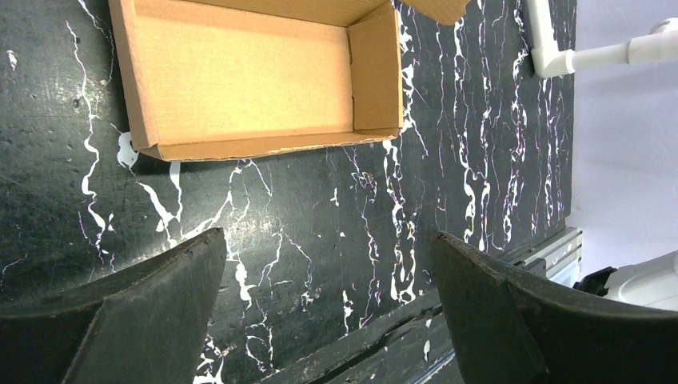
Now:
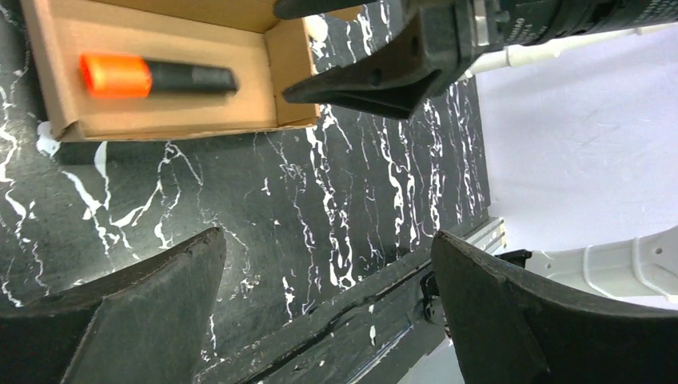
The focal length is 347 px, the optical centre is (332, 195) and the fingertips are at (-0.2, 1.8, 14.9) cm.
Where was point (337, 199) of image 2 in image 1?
[406, 210]
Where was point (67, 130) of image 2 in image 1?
[147, 149]
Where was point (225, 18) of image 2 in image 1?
[309, 12]
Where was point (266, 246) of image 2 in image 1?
[330, 258]
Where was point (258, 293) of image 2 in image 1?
[317, 306]
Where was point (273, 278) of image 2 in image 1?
[333, 291]
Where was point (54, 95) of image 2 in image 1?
[138, 113]
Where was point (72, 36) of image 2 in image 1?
[155, 39]
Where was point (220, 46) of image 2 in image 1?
[300, 43]
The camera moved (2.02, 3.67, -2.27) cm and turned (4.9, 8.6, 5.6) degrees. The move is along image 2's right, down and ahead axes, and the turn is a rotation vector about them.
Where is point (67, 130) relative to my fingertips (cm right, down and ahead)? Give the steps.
Same point in image 1: (147, 149)
Lens distortion: small
Corrected for the turn = (147, 149) rotated by (-4.9, -8.6, -5.6) degrees = (73, 198)
Shift in y = 198 - 130 = 68 px
Pixels from centre = 198 - 195 = 3 px
Depth = (focal length * move down - pixels from centre * move ahead) / shift = (347 * 3.67 - 3 * (-2.27)) / 68 = (1273.49 - (-6.81)) / 68 = 1280.3 / 68 = 18.8 cm
Right of the camera: about -14.6 cm
Down from the camera: about -3.6 cm
Offset = (right, down, depth) - fingertips = (-14.6, -3.6, 18.8) - (-0.2, 1.8, 14.9) = (-14.4, -5.4, 3.9) cm
Would the fingertips close on that exact spot? no
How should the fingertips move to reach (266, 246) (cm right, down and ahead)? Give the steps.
Same point in image 1: (330, 258)
Lens distortion: small
Corrected for the turn = (330, 258) rotated by (-4.9, -8.6, -5.6) degrees = (285, 293)
Shift in y = 293 - 246 = 47 px
Pixels from centre = 293 - 195 = 98 px
Depth = (focal length * move down - pixels from centre * move ahead) / shift = (347 * 3.67 - 98 * (-2.27)) / 47 = (1273.49 - (-222.46)) / 47 = 1495.95 / 47 = 31.8 cm
Right of the camera = (x - centre x) * depth / focal length = (266 - 332) * 31.8 / 347 = -6.0 cm
Down from the camera = (y - centre y) * depth / focal length = (246 - 195) * 31.8 / 347 = 4.7 cm
Offset = (right, down, depth) - fingertips = (-6.0, 4.7, 31.8) - (-0.2, 1.8, 14.9) = (-5.8, 2.9, 16.9) cm
Would the fingertips close on that exact spot? no
